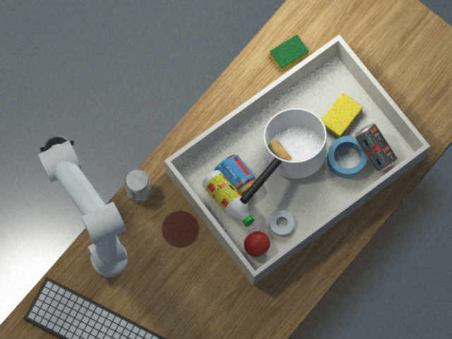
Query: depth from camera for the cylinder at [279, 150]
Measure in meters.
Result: 4.49
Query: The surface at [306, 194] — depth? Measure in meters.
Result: 4.53
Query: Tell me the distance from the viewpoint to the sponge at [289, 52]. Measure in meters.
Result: 4.61
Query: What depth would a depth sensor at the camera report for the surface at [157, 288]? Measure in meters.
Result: 4.46
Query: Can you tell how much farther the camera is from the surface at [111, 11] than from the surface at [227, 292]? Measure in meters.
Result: 0.94
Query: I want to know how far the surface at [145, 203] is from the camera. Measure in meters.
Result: 4.52
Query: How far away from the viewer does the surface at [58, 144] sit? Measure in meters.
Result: 4.01
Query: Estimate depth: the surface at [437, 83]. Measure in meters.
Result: 4.62
